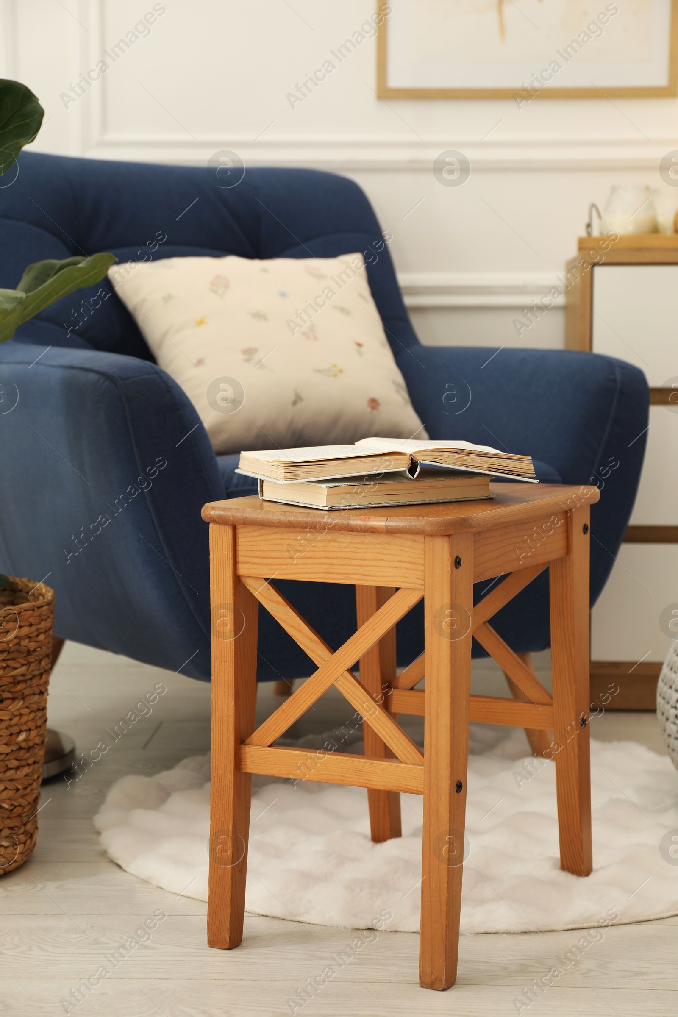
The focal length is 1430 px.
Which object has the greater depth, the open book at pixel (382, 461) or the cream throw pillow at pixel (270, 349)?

the cream throw pillow

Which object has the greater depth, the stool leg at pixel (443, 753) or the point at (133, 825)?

the point at (133, 825)

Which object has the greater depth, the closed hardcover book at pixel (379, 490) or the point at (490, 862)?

the point at (490, 862)

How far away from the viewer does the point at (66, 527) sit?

163.8 cm

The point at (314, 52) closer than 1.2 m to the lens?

no

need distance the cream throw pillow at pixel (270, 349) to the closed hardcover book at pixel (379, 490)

64.7 cm

